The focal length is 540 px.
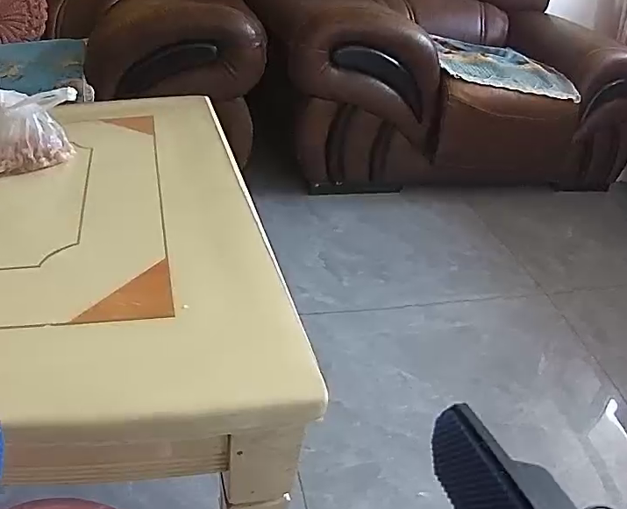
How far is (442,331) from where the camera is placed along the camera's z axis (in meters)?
1.227

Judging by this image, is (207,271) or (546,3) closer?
(207,271)

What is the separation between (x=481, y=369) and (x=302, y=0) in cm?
118.6

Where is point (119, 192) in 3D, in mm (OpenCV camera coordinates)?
(-254, -83, 676)

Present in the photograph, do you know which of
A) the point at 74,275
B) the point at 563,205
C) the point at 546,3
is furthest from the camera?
the point at 546,3

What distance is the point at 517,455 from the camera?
3.095ft

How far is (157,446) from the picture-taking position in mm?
433

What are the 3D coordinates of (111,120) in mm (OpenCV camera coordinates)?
(-354, -243, 893)

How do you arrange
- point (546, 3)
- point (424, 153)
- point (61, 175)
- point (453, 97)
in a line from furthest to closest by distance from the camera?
1. point (546, 3)
2. point (424, 153)
3. point (453, 97)
4. point (61, 175)

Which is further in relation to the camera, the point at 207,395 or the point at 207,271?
the point at 207,271

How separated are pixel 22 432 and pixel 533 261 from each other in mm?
1478

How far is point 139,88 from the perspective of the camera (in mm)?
1341

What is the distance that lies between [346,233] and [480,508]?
144.6cm

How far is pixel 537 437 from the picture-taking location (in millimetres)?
981

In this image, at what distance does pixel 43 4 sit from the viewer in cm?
151.6

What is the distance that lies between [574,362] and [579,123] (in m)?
0.977

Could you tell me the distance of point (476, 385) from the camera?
42.87 inches

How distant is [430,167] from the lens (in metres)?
1.742

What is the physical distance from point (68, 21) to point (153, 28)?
22.72 inches

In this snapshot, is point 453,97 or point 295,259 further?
point 453,97

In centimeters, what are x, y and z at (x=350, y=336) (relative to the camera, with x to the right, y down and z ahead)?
(8.3, 18.0, 117.9)

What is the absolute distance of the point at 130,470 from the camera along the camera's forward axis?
1.471 feet

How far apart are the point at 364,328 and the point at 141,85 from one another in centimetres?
85.0
